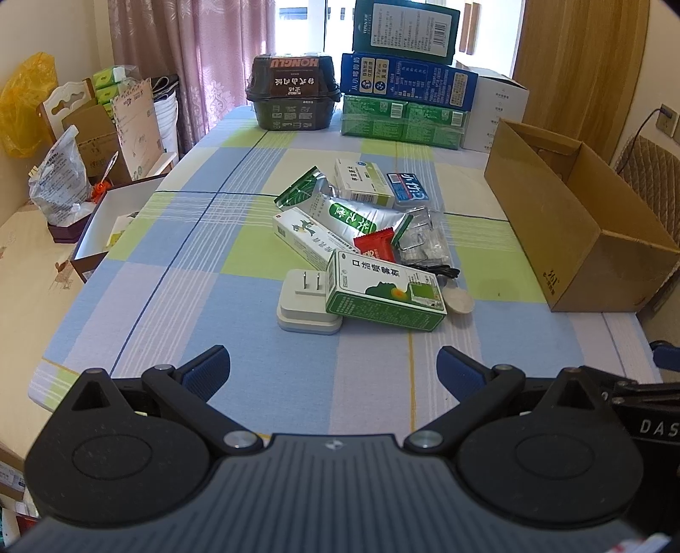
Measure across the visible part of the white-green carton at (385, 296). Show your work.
Physical span ≈ 6.1 cm
Edge pixels: (380, 322), (392, 262)
Span in the image = √((392 − 380)² + (322 − 262)²) = 61 px
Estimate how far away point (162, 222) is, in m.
0.43
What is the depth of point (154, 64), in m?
1.32
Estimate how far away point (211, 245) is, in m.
0.39
